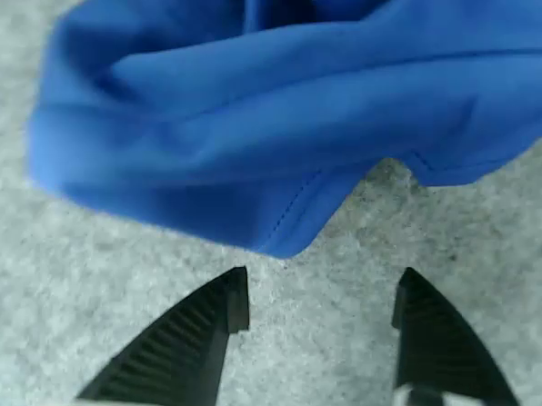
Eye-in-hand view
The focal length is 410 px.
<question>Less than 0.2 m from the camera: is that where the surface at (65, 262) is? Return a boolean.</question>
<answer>true</answer>
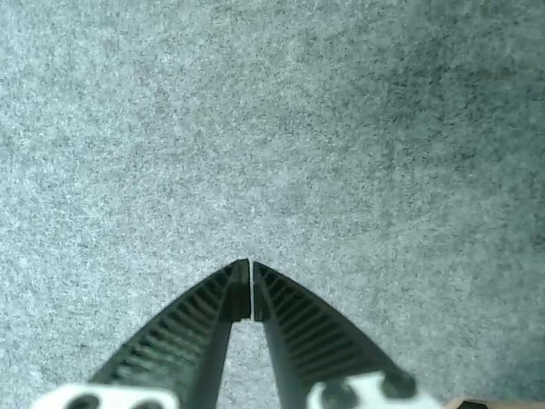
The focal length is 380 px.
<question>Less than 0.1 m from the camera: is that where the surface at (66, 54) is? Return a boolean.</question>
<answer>false</answer>
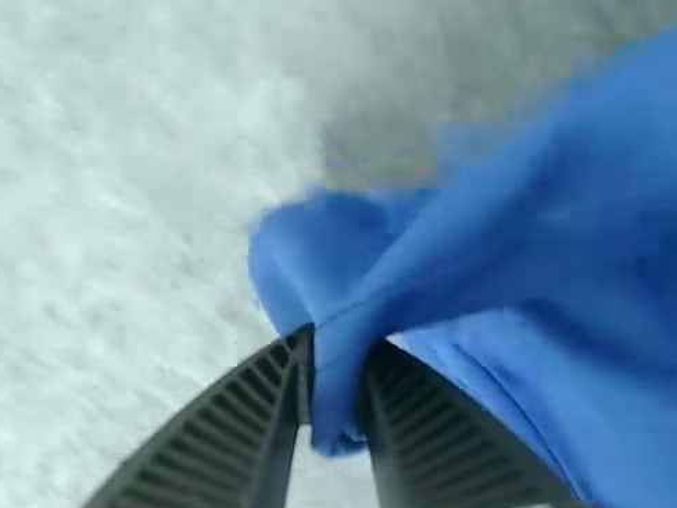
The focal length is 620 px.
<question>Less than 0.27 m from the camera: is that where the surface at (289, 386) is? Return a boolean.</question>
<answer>true</answer>
